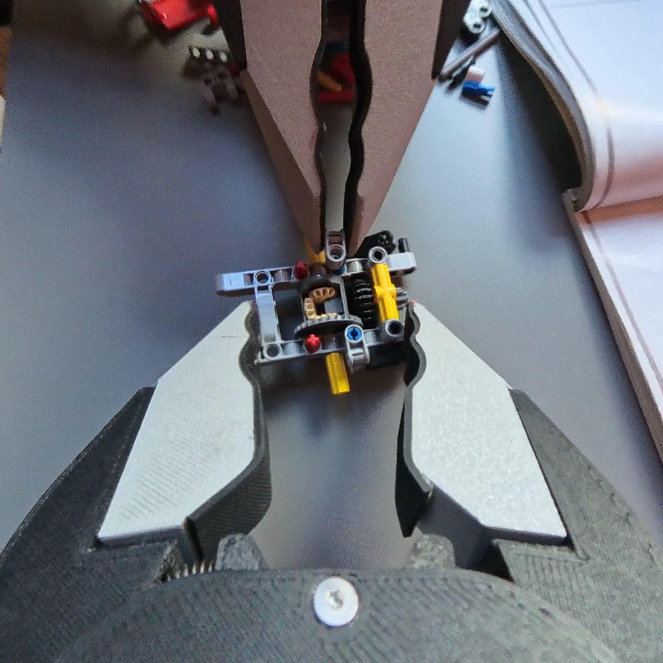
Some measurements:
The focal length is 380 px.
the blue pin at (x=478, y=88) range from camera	19.2 cm
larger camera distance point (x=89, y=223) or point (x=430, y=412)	Point (x=89, y=223)
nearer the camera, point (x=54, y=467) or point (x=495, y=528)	Point (x=495, y=528)
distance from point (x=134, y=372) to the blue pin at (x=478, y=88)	21.7 cm
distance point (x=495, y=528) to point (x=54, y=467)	18.4 cm
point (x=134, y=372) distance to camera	17.4 cm
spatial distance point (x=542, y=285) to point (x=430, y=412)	11.9 cm
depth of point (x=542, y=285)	17.1 cm
